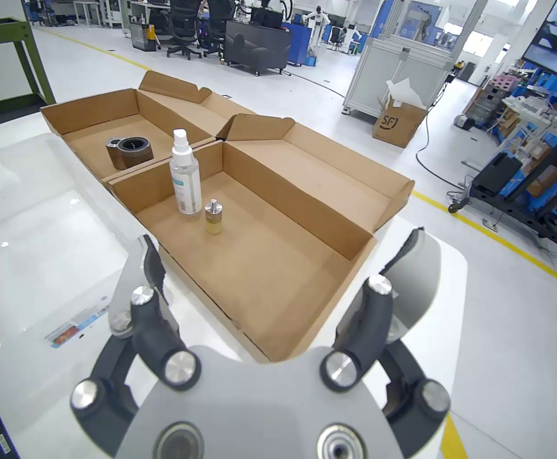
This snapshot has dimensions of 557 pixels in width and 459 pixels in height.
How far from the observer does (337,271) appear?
13.32 inches

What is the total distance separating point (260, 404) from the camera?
0.052 meters

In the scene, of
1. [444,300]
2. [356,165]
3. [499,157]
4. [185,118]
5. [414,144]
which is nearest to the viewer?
[444,300]

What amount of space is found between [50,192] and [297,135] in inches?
20.28

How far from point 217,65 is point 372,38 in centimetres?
240.6

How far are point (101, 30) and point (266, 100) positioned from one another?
478.5cm

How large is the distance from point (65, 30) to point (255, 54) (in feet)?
14.725

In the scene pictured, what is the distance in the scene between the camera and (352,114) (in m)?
2.577

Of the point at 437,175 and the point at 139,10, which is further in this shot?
the point at 139,10

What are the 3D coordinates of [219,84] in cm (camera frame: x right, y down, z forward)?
(-76.4, -185.1, 256.6)

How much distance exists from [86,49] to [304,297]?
4.777 m

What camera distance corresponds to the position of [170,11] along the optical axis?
9.325 feet

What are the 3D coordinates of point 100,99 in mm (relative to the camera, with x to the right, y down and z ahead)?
(-420, -305, 451)

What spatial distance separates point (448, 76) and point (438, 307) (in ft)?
8.515

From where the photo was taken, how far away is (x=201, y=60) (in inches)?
128.01

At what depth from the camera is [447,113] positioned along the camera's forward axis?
3501mm

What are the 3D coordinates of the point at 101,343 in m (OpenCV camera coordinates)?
(-0.197, 0.128, 0.225)

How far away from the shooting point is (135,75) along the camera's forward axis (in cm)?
230.8

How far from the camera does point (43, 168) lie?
0.980 feet

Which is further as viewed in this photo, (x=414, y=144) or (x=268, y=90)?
(x=268, y=90)

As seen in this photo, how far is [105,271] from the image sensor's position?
0.274 metres

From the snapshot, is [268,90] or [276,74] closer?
[268,90]

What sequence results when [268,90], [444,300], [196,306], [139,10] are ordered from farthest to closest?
[139,10] → [268,90] → [444,300] → [196,306]
